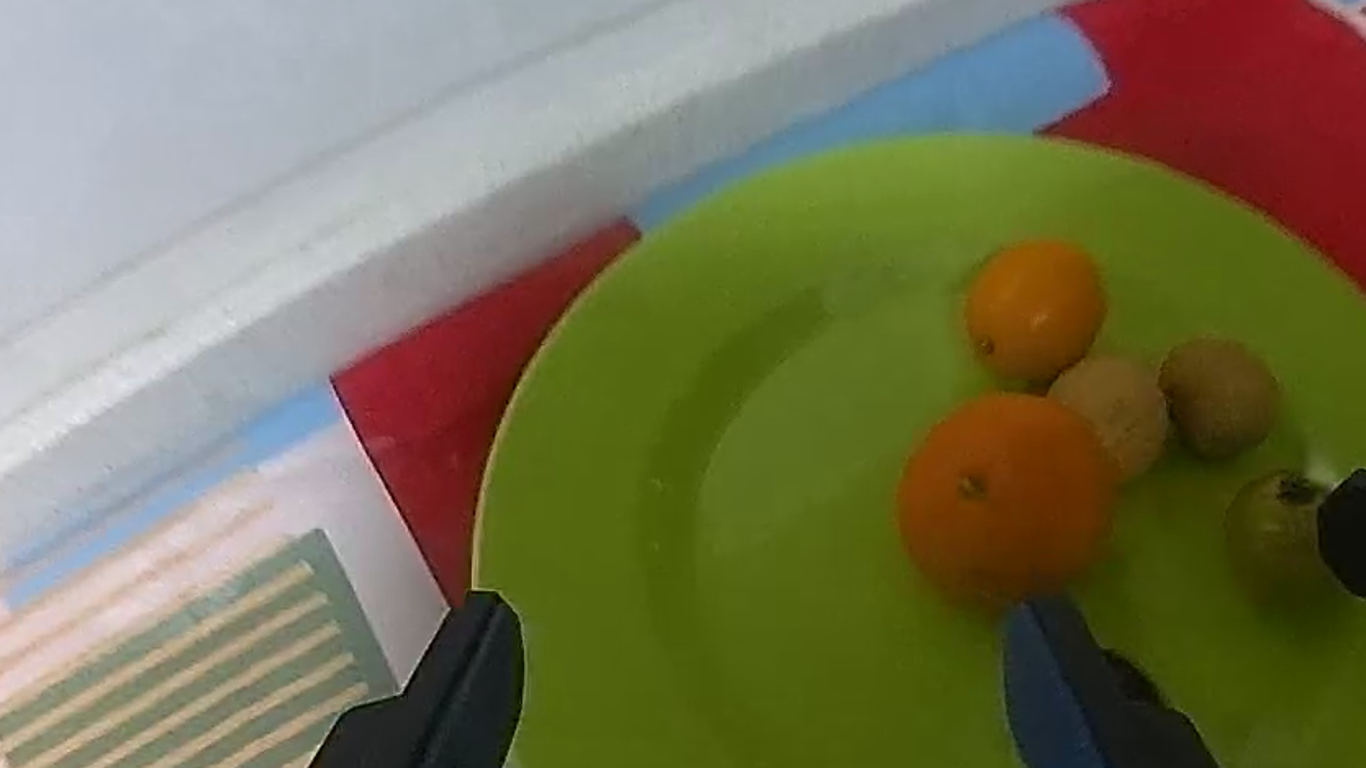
Input: Edge to edge, how wide is the orange at pixel <1006, 490>?
Output: 4.2 cm
Input: Checking: how far is the orange at pixel <1006, 490> from my camera right now?
Output: 18.1 cm
Input: Work out how far the green plate is from the camera's viewpoint.
Output: 18.0 cm
